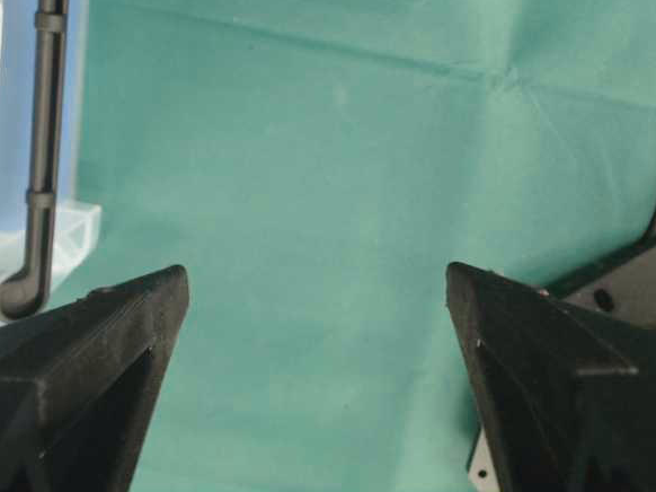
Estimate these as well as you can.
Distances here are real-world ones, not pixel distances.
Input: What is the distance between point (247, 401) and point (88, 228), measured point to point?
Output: 123 mm
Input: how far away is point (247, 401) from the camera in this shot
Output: 388 mm
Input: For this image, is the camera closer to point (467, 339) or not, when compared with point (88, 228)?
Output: Yes
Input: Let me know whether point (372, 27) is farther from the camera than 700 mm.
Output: No
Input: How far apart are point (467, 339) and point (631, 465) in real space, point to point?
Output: 69 mm
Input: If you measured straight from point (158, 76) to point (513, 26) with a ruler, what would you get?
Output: 163 mm
